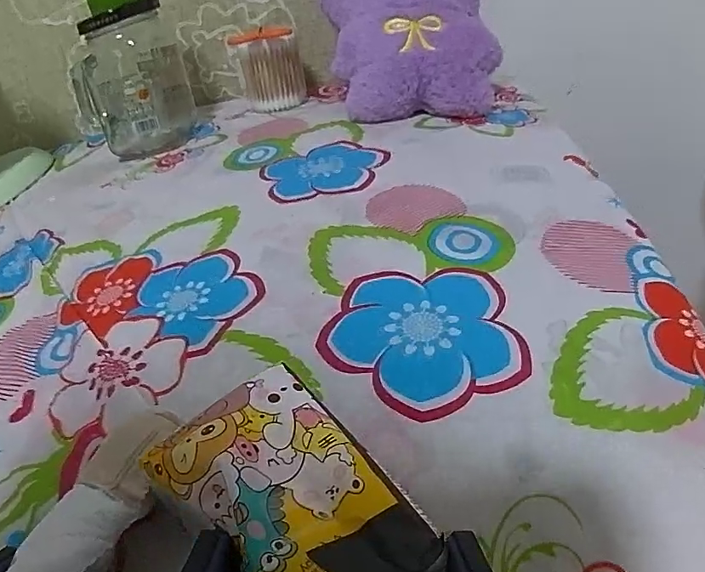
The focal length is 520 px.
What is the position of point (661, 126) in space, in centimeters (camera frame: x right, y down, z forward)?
(36.3, -21.4, 53.4)

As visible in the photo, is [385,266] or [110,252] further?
[110,252]

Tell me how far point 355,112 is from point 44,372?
300 millimetres

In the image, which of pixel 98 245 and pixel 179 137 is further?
pixel 179 137

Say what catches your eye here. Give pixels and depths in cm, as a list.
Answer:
- yellow cartoon-print tissue pack (291, 502): 10.9 cm

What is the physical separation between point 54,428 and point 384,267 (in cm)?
16.1

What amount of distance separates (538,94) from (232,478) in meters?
0.55

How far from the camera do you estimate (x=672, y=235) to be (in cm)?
61.8

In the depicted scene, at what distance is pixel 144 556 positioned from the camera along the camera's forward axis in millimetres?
135

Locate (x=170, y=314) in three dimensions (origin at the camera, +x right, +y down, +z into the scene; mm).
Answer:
(-84, 11, 234)

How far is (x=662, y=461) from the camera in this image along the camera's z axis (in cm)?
14.2

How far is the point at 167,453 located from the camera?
0.12m

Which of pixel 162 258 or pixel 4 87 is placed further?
pixel 4 87

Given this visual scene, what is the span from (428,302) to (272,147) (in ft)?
0.74

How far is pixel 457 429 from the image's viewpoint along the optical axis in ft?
0.53

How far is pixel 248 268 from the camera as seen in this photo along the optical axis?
0.836 ft

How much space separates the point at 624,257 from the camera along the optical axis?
0.23m

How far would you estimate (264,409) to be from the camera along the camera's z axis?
0.13 metres
